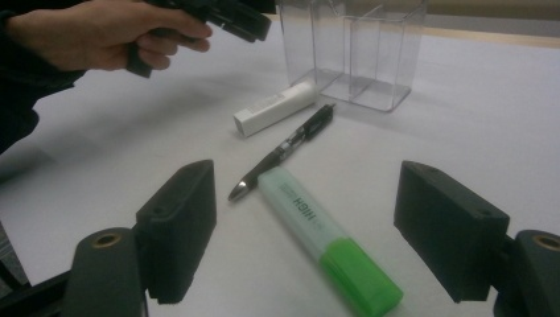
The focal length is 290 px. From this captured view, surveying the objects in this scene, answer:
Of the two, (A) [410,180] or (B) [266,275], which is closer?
(A) [410,180]

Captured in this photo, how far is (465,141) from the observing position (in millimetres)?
233

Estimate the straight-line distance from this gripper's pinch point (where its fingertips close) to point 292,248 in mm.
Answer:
85

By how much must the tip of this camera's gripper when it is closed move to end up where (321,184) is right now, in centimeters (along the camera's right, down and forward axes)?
(2.3, 1.3, 10.7)

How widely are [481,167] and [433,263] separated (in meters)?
0.168

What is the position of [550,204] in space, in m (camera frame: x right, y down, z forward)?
(0.171, 0.029, 0.180)

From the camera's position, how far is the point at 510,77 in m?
0.297

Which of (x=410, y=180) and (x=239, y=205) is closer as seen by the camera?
(x=410, y=180)

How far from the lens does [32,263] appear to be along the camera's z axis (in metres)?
0.199

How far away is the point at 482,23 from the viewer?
1.321 meters

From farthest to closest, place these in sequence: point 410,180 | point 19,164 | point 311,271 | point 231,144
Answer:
1. point 19,164
2. point 231,144
3. point 311,271
4. point 410,180

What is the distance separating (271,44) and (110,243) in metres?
0.448

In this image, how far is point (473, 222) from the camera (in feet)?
0.218

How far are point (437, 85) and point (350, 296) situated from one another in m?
0.255

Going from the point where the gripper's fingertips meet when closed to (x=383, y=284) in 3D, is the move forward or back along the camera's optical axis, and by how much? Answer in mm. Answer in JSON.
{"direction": "forward", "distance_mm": 28}

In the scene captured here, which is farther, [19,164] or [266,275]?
[19,164]

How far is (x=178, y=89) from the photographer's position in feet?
1.252

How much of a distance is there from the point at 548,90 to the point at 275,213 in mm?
286

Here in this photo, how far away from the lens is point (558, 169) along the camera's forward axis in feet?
0.654

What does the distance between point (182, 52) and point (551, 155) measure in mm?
493

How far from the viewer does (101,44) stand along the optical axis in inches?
10.90

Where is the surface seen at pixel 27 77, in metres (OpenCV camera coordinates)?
(-0.230, -0.074, 0.260)

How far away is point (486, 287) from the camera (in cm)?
7.0

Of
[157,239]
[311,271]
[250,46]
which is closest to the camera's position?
[157,239]

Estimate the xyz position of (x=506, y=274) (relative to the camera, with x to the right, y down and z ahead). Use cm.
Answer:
(5.1, 2.6, 6.4)

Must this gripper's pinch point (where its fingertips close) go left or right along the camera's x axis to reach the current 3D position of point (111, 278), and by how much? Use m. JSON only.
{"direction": "left", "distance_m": 0.040}

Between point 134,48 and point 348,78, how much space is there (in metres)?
0.222
